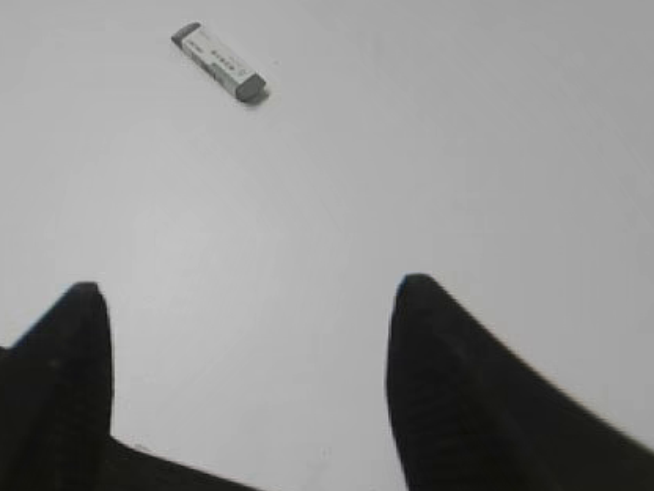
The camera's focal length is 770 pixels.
Need the farther of the spot at (304, 24) and the spot at (433, 405) from the camera.
=> spot at (304, 24)
Is the spot at (338, 243) nearer than 0.3 metres to the camera or not?
=> Nope
Is the spot at (604, 63) farther from the camera than the spot at (285, 310), or is it the other way around?
=> spot at (604, 63)
